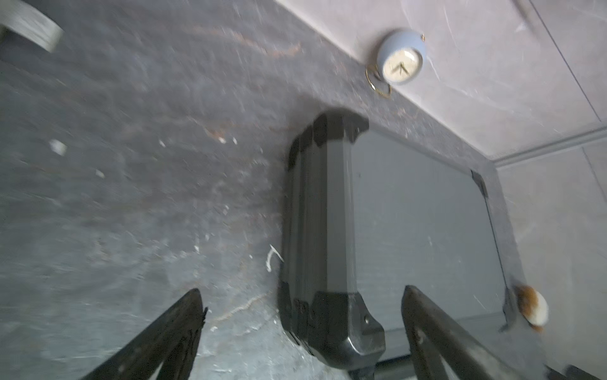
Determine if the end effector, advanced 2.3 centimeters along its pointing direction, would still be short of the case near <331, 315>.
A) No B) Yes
B
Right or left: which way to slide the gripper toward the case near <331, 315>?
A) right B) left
A
